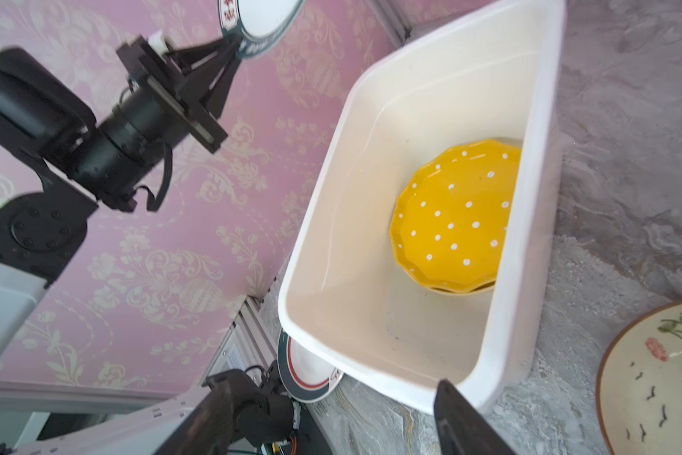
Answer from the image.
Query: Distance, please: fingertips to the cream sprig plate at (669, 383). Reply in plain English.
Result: 300 mm, roughly.
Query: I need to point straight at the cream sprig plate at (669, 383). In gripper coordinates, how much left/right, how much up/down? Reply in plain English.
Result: Shift 266 mm to the right and 110 mm down.
